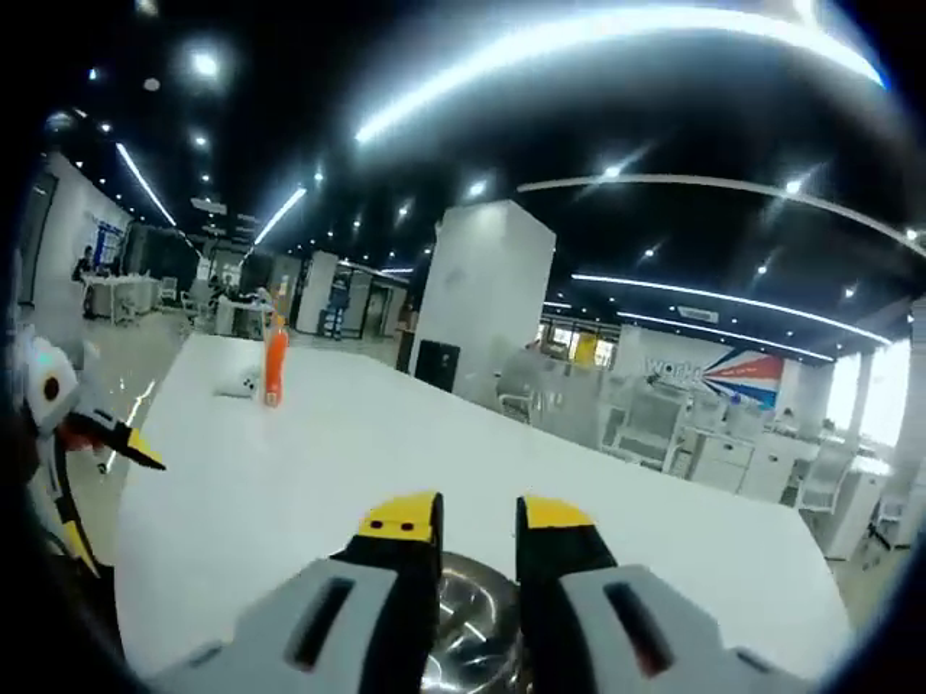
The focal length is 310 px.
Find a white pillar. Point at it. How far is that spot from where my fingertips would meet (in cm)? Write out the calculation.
Where the fingertips would meet: pixel (502, 472), depth ≈ 12.8 cm
White pillar: pixel (494, 252), depth ≈ 308.5 cm
Ahead = object depth - fingertip depth = 308.5 - 12.8 = 295.7 cm
Right of the fingertips ≈ 17.1 cm
Down from the fingertips ≈ -105.5 cm
Straight-line distance = √(ahead² + right² + down²) = √(295.7² + 17.1² + (-105.5)²) = 314.4 cm
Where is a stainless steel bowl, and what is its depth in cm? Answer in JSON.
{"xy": [481, 607], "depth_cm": 18.8}
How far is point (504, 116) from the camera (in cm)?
204.1
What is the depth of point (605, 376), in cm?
212.6
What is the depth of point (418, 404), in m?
1.118
